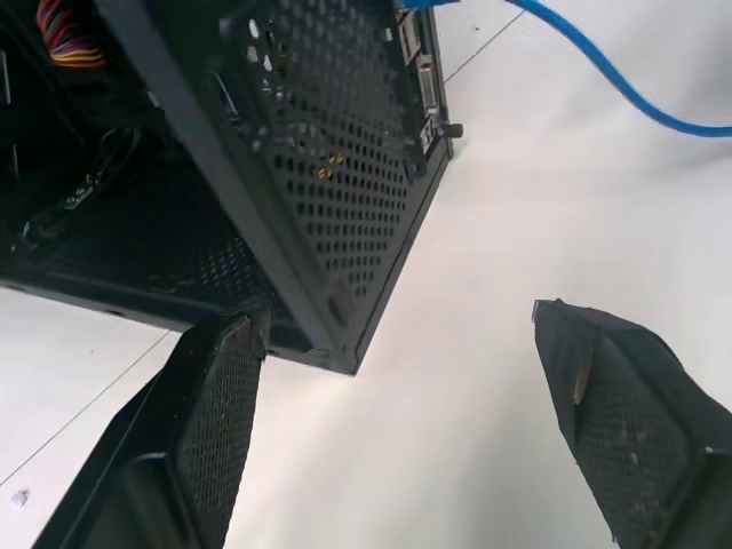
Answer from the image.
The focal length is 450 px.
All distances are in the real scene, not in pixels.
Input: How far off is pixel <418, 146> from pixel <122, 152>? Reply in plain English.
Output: Roughly 11.8 in.
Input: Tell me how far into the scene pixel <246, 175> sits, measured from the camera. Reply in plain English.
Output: 5.5 in or so.
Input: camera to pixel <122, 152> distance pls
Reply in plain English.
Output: It's roughly 16.3 in from the lens.
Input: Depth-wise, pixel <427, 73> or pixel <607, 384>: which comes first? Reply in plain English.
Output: Pixel <607, 384>, by the look of it.
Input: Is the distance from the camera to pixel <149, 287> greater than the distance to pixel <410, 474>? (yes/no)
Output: yes
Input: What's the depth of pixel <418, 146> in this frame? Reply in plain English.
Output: The camera is 10.3 in from pixel <418, 146>.
